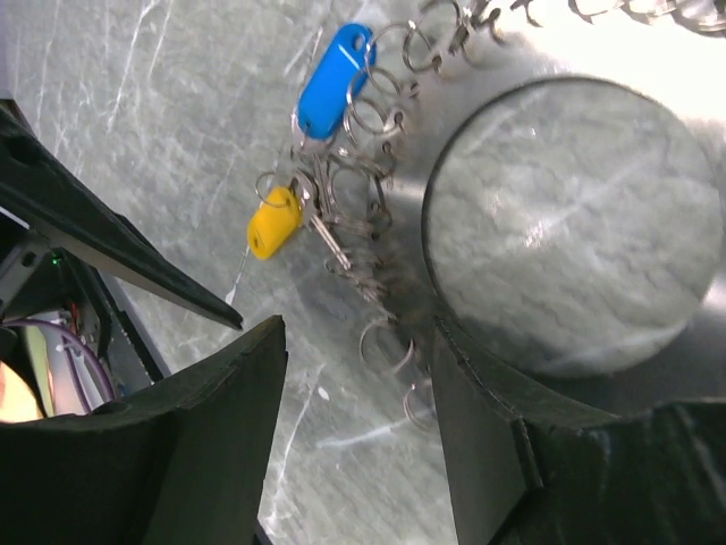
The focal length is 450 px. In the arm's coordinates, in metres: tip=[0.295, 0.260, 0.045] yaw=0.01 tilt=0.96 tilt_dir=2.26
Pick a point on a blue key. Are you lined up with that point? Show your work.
Blue key: at (335, 78)
Where the gripper would land, going straight down: (413, 307)
Offset right in the image ~ -0.034 m
Offset up in the image ~ 0.086 m
Image right, in the arm's axes = (cos(yaw), sin(yaw)) = (cos(0.01), sin(0.01)) = (1.000, 0.010)
Image up, in the arm's axes = (-sin(yaw), cos(yaw)) = (-0.010, 1.000)
Move = offset right * image right + offset up * image up = -0.034 * (1.000, 0.010) + 0.086 * (-0.010, 1.000) = (-0.035, 0.086) m
New position = tip + move = (0.295, 0.260) + (-0.035, 0.086) = (0.260, 0.346) m
Distance to move = sqrt((-0.035)**2 + 0.086**2) = 0.093 m
Lined up (within 0.02 m)? 0.093 >= 0.02, so no
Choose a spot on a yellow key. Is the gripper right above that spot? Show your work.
Yellow key: at (276, 221)
Where the gripper would land, going straight down: (413, 307)
Offset right in the image ~ -0.078 m
Offset up in the image ~ 0.029 m
Image right, in the arm's axes = (cos(yaw), sin(yaw)) = (cos(0.01), sin(0.01)) = (1.000, 0.010)
Image up, in the arm's axes = (-sin(yaw), cos(yaw)) = (-0.010, 1.000)
Move = offset right * image right + offset up * image up = -0.078 * (1.000, 0.010) + 0.029 * (-0.010, 1.000) = (-0.078, 0.028) m
New position = tip + move = (0.295, 0.260) + (-0.078, 0.028) = (0.217, 0.288) m
Distance to move = sqrt((-0.078)**2 + 0.028**2) = 0.083 m
Lined up (within 0.02 m)? 0.083 >= 0.02, so no
